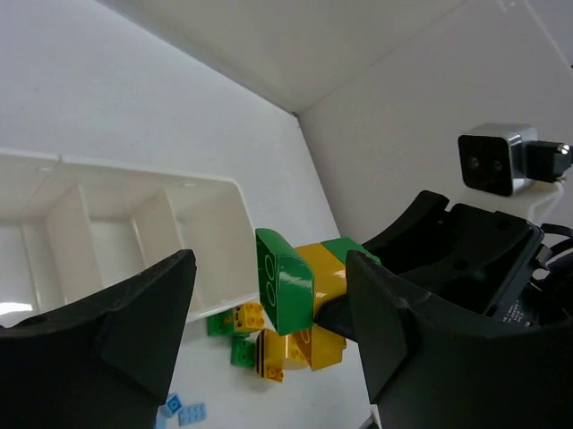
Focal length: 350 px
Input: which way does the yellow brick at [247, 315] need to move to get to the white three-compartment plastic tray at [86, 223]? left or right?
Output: left
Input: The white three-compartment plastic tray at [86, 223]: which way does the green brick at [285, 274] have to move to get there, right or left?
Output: left
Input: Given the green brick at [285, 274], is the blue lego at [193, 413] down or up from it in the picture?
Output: down
